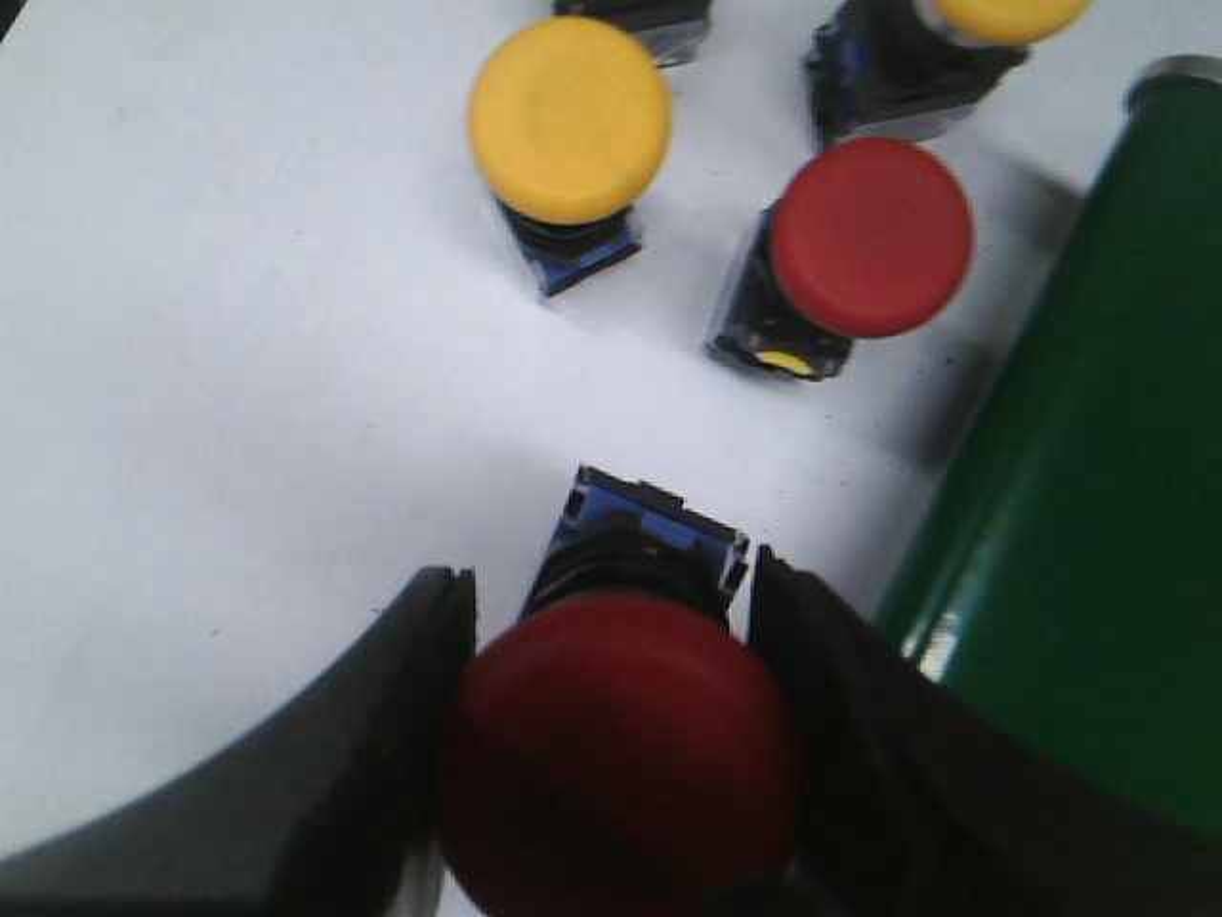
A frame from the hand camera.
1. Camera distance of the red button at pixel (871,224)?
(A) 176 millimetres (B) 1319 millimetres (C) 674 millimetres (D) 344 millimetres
(A) 176 millimetres
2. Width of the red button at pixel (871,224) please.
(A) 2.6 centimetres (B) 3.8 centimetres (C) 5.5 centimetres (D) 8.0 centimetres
(B) 3.8 centimetres
